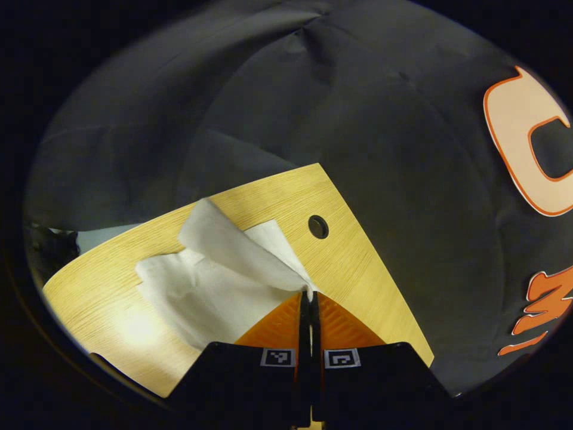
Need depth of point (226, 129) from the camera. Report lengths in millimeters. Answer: roughly 410 millimeters
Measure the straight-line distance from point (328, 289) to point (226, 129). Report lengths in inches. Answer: roughly 18.5 inches
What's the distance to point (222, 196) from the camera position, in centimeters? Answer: roughly 31.2 centimeters
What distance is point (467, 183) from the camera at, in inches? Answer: roughly 8.7 inches
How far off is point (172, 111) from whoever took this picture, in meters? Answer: roughly 0.295 meters
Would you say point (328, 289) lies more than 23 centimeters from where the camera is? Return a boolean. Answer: true
